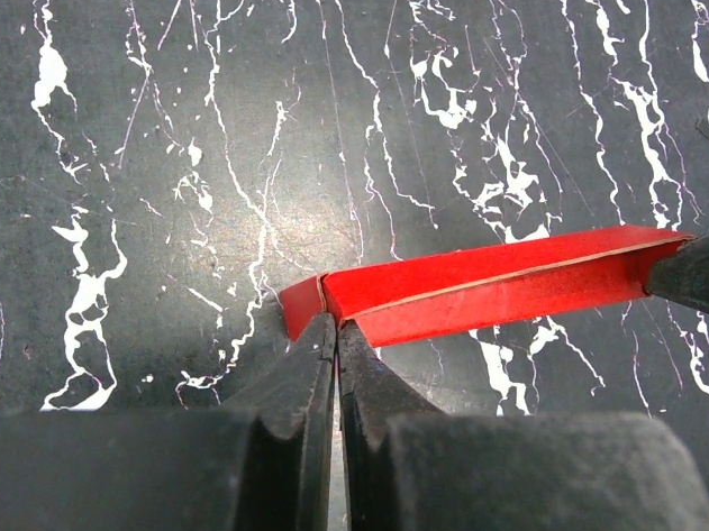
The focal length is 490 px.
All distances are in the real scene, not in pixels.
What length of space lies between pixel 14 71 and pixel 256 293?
14.0 cm

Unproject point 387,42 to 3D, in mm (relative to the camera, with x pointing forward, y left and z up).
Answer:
(252, -17, 115)

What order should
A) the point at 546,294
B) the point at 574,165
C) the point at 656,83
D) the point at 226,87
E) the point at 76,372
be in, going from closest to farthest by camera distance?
the point at 546,294, the point at 76,372, the point at 226,87, the point at 574,165, the point at 656,83

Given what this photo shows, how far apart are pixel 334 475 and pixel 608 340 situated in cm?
16.9

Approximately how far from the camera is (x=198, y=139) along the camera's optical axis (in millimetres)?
221

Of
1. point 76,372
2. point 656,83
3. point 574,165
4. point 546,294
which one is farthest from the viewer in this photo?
point 656,83

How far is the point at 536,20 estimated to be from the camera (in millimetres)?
279

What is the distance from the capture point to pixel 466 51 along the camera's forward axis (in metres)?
0.265

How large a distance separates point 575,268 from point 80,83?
216mm

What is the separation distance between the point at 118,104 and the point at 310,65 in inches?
3.59

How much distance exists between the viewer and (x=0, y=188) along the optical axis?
0.196m

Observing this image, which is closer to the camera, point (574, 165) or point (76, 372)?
point (76, 372)

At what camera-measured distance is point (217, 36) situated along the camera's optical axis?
22.7cm

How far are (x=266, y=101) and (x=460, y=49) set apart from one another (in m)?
0.111

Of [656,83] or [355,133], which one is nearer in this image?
[355,133]

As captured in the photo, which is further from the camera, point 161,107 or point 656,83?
point 656,83

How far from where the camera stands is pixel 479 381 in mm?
249

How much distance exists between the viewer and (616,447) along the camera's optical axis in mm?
33

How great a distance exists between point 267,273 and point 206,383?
5.6cm

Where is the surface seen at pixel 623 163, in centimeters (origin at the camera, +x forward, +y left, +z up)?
(28.7, -15.7, 6.0)

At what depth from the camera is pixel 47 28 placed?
0.207 meters

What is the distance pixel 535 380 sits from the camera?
0.258 m

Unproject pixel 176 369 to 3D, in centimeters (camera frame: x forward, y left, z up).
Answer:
(20.9, 7.7, -4.6)
